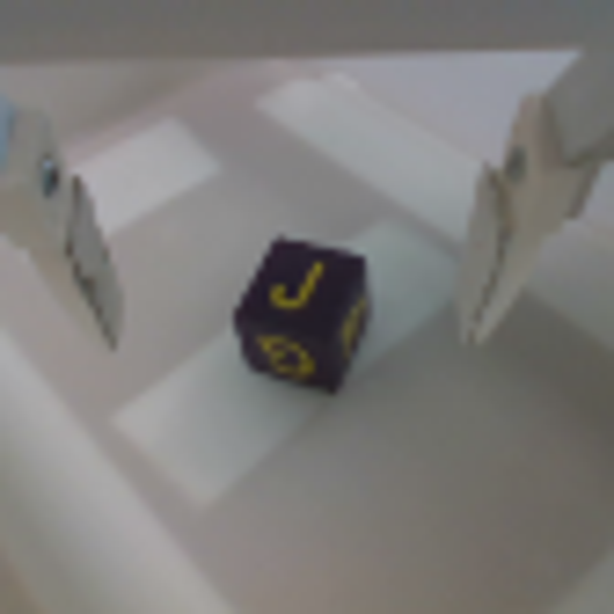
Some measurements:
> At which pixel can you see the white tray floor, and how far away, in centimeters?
(149, 456), 25.1 cm
